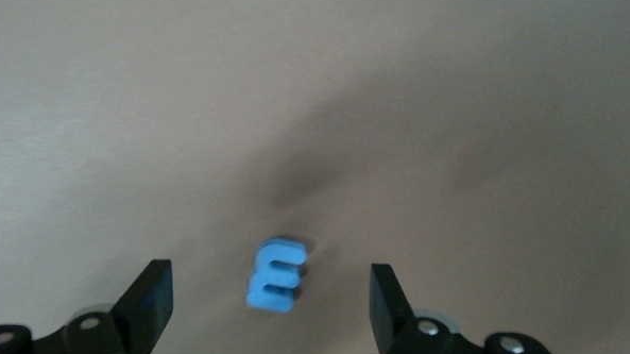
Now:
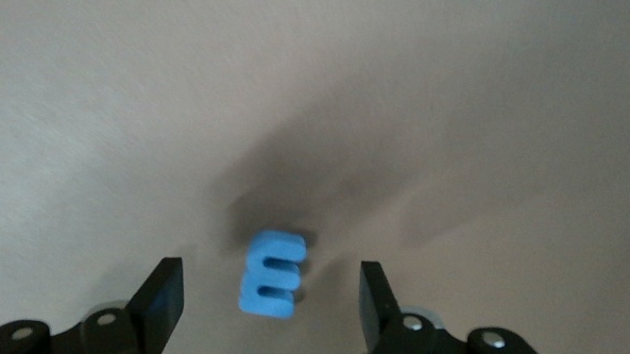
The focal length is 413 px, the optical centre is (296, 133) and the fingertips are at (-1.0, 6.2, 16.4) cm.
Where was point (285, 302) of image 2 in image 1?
[289, 299]
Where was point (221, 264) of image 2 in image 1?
[222, 263]
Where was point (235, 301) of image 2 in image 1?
[236, 297]
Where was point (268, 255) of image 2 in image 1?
[271, 258]
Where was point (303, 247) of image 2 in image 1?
[303, 251]
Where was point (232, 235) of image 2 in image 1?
[233, 238]
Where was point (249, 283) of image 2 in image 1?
[251, 281]
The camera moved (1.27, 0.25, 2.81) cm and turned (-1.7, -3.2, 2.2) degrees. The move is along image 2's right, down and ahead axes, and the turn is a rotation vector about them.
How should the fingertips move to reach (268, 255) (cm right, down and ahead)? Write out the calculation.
Match in image 1: (271, 258)
Lens distortion: small
With the camera's turn undone = (271, 258) rotated by (1.7, 3.2, -2.2) degrees = (299, 245)
Disparity in x = 299 - 268 = 31 px
Pixels from centre = 299 - 296 = 3 px
Depth = (focal length * move right - pixels from centre * move ahead) / disparity = (413 * 1.27 - 3 * 2.81) / 31 = (524.51 - 8.43) / 31 = 516.08 / 31 = 16.6 cm
Right of the camera = (x - centre x) * depth / focal length = (268 - 296) * 16.6 / 413 = -1.1 cm
Down from the camera = (y - centre y) * depth / focal length = (255 - 133) * 16.6 / 413 = 4.9 cm
Offset = (right, down, depth) - fingertips = (-1.1, 4.9, 16.6) - (-1.0, 6.2, 16.4) = (-0.1, -1.3, 0.2) cm
Between the fingers? maybe
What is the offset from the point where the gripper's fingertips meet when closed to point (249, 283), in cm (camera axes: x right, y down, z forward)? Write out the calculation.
Match in image 1: (251, 281)
Lens distortion: small
With the camera's turn undone = (251, 281) rotated by (1.7, 3.2, -2.2) degrees = (280, 268)
Disparity in x = 280 - 249 = 31 px
Pixels from centre = 280 - 296 = -16 px
Depth = (focal length * move right - pixels from centre * move ahead) / disparity = (413 * 1.27 - (-16) * 2.81) / 31 = (524.51 - (-44.96)) / 31 = 569.47 / 31 = 18.4 cm
Right of the camera = (x - centre x) * depth / focal length = (249 - 296) * 18.4 / 413 = -2.1 cm
Down from the camera = (y - centre y) * depth / focal length = (283 - 133) * 18.4 / 413 = 6.7 cm
Offset = (right, down, depth) - fingertips = (-2.1, 6.7, 18.4) - (-1.0, 6.2, 16.4) = (-1.1, 0.5, 2.0) cm
Between the fingers? no
